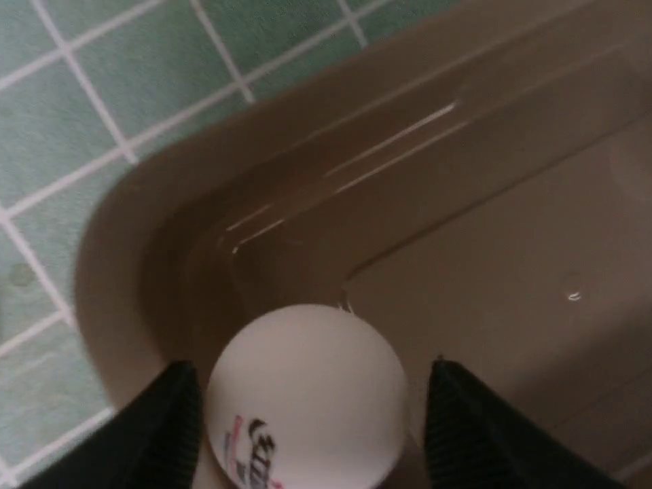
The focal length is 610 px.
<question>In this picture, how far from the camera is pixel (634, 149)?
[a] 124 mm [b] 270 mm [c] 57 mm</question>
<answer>b</answer>
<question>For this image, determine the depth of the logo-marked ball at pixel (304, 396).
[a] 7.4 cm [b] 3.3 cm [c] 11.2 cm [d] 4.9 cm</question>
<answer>c</answer>
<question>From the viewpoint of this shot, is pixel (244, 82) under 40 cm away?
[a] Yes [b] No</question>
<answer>a</answer>
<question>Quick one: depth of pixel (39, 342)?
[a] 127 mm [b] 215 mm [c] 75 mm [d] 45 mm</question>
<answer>b</answer>
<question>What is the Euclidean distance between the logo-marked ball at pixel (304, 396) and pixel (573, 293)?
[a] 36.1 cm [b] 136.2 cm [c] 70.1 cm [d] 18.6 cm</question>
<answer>d</answer>
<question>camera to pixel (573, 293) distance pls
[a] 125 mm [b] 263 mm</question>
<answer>b</answer>
